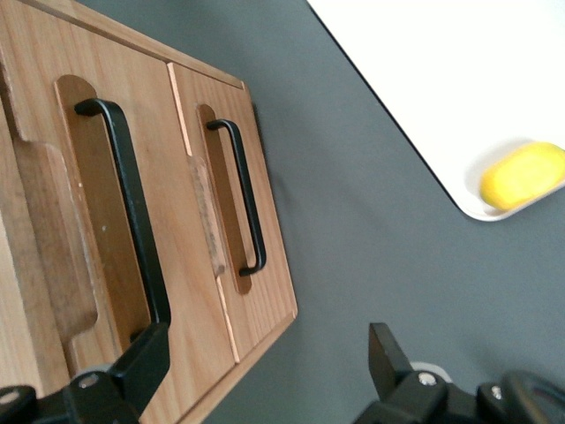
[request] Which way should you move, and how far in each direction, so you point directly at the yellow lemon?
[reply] The lateral and vertical move bringing the gripper in line with the yellow lemon is 9.8 inches to the right and 2.8 inches up.
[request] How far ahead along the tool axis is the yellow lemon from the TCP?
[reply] The forward offset of the yellow lemon from the gripper's fingertips along the gripper's axis is 7.3 inches.
